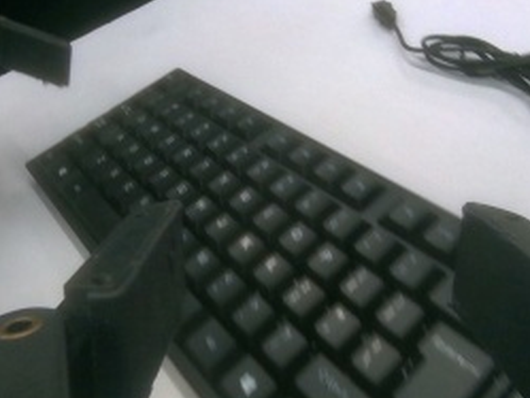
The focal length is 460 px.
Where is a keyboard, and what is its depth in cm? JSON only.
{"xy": [330, 360], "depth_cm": 16.8}
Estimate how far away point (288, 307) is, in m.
0.184
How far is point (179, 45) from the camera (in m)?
0.410
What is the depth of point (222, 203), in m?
0.234
